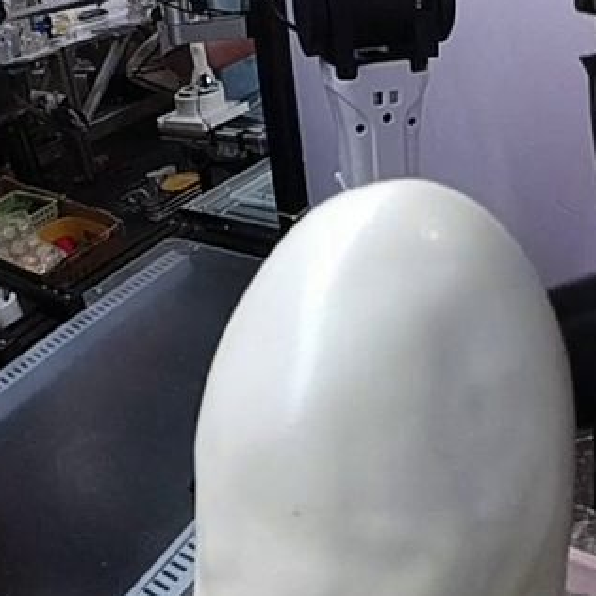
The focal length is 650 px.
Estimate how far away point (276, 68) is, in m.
0.69
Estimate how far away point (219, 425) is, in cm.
7.0
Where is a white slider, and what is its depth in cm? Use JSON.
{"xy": [387, 423], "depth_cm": 6.3}
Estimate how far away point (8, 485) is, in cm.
54.8
